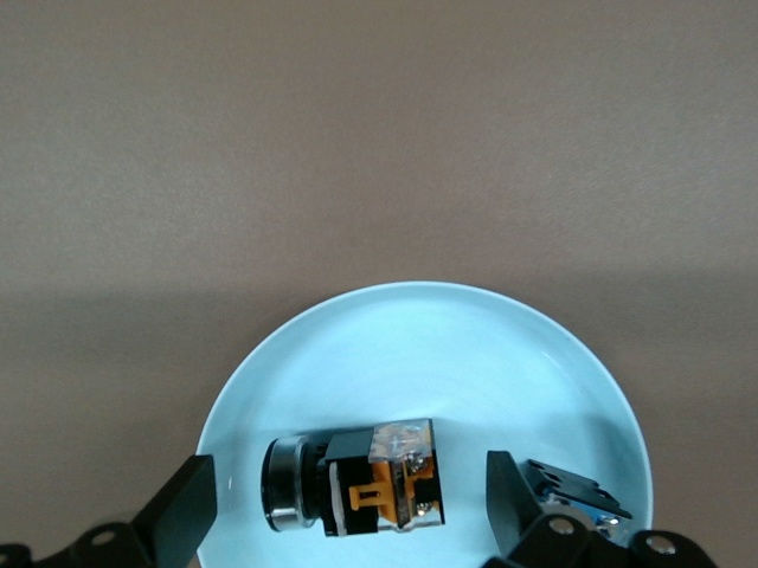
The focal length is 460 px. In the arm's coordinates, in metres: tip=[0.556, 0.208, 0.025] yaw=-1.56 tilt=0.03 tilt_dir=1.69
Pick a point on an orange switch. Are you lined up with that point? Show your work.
Orange switch: pixel (357, 479)
Where the gripper would land: (355, 453)
Gap right in the image ≈ 0.001 m
Gap up in the image ≈ -0.008 m
Image right, in the arm's axes = (cos(yaw), sin(yaw)) = (cos(-1.56), sin(-1.56)) = (0.011, -1.000)
Image up, in the arm's axes = (-sin(yaw), cos(yaw)) = (1.000, 0.011)
Move = gap right * image right + gap up * image up = 0.001 * (0.011, -1.000) + (-0.008) * (1.000, 0.011) = (-0.008, -0.001) m
Target = tip + move = (0.556, 0.208) + (-0.008, -0.001) = (0.548, 0.207) m
Length of the move = sqrt((-0.008)^2 + (-0.001)^2) = 0.008 m
Lined up (within 0.02 m)? 0.008 < 0.02, so yes
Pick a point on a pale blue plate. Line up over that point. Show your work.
Pale blue plate: pixel (426, 356)
Where the gripper would land: (355, 453)
Gap right in the image ≈ 0.029 m
Gap up in the image ≈ 0.031 m
Image right, in the arm's axes = (cos(yaw), sin(yaw)) = (cos(-1.56), sin(-1.56)) = (0.011, -1.000)
Image up, in the arm's axes = (-sin(yaw), cos(yaw)) = (1.000, 0.011)
Move = gap right * image right + gap up * image up = 0.029 * (0.011, -1.000) + 0.031 * (1.000, 0.011) = (0.031, -0.029) m
Target = tip + move = (0.556, 0.208) + (0.031, -0.029) = (0.587, 0.179) m
Length of the move = sqrt(0.031^2 + (-0.029)^2) = 0.042 m
Lined up before moving (within 0.02 m)? 0.042 >= 0.02, so no
